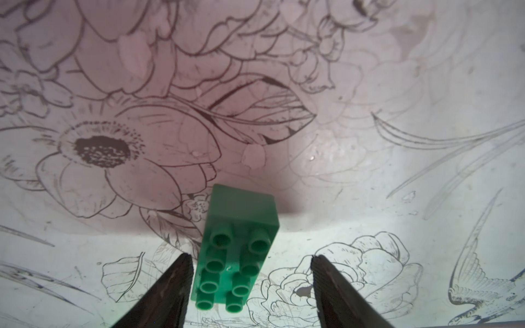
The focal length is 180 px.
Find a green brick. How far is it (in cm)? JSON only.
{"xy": [241, 228], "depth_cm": 8.0}
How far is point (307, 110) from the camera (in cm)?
7.7
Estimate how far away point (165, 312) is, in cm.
6.8
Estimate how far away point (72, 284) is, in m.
0.12
